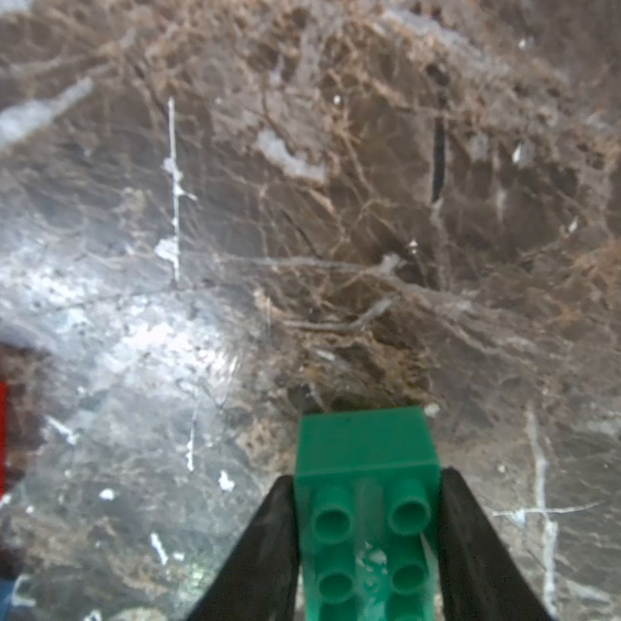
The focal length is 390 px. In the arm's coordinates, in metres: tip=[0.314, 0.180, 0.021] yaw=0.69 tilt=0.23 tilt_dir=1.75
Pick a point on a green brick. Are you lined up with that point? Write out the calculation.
Green brick: at (368, 455)
Spot straight below the gripper: (370, 495)
Error right in the image ≈ -0.001 m
Error up in the image ≈ 0.015 m
Image right, in the arm's axes = (cos(yaw), sin(yaw)) = (cos(0.69), sin(0.69)) = (0.771, 0.637)
Image up, in the arm's axes = (-sin(yaw), cos(yaw)) = (-0.637, 0.771)
Move = error right * image right + error up * image up = -0.001 * (0.771, 0.637) + 0.015 * (-0.637, 0.771) = (-0.010, 0.011) m
Goal = tip + move = (0.314, 0.180) + (-0.010, 0.011) = (0.304, 0.191) m
Length of the move = sqrt((-0.010)^2 + 0.011^2) = 0.015 m
Lined up (within 0.02 m)? 0.015 < 0.02, so yes
